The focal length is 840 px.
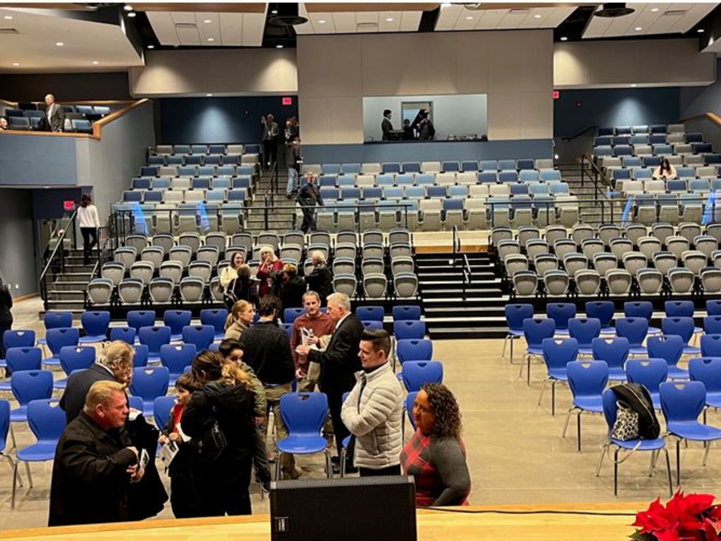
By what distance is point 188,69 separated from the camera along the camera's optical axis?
917 inches

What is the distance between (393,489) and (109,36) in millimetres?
18166

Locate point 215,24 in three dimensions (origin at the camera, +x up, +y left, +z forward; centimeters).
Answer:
(590, 348, 2013)

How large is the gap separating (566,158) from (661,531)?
82.3ft

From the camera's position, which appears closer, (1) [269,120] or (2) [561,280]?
(2) [561,280]

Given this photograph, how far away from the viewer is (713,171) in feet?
68.5

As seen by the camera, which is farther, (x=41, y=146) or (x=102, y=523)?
(x=41, y=146)

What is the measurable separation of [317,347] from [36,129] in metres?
13.9

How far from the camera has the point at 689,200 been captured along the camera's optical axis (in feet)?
56.4

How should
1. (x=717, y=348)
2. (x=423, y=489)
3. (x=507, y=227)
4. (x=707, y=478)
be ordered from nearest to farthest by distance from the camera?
1. (x=423, y=489)
2. (x=707, y=478)
3. (x=717, y=348)
4. (x=507, y=227)

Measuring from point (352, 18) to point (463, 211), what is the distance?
602 centimetres

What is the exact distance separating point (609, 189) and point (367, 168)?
20.0 feet

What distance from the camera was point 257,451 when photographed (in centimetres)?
545

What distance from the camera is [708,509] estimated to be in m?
2.51

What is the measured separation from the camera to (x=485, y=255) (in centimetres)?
1649

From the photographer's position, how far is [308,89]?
74.2ft

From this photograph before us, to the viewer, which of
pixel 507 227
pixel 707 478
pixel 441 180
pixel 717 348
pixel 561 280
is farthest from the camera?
pixel 441 180

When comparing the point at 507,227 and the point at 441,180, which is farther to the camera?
the point at 441,180

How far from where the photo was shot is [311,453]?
629 centimetres

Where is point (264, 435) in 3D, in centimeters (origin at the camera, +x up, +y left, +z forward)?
(-119, 69, 607)

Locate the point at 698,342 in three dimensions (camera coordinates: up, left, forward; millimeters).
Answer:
(-1071, -5035, 12511)

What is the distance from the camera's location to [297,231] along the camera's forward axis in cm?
1656

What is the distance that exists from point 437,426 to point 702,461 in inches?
160
